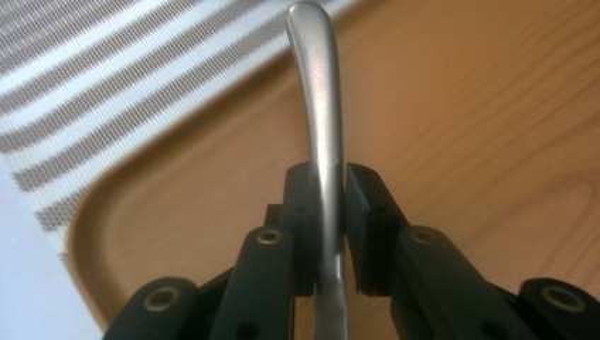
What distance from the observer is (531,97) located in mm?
158

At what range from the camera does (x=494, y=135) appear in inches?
5.98

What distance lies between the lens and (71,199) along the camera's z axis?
0.467ft

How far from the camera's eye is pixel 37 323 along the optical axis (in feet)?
0.42

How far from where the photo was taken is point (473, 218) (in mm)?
141

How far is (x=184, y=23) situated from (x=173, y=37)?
0.42 inches

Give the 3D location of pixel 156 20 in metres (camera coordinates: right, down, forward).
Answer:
(-0.079, -0.082, 0.168)

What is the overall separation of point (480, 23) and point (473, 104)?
0.05 metres

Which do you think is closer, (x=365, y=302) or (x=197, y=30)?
(x=365, y=302)

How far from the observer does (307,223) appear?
75mm

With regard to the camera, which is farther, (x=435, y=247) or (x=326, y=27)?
(x=326, y=27)

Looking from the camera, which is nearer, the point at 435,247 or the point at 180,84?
the point at 435,247

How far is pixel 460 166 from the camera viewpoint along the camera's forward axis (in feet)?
0.48

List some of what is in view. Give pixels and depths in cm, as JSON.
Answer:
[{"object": "metal utensil handle", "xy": [321, 135], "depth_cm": 9.6}]

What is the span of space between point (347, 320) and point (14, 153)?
0.558 feet

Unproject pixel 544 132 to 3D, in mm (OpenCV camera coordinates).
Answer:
(122, -19, 153)

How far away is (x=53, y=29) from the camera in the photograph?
6.52 inches

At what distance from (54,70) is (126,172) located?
0.250 feet
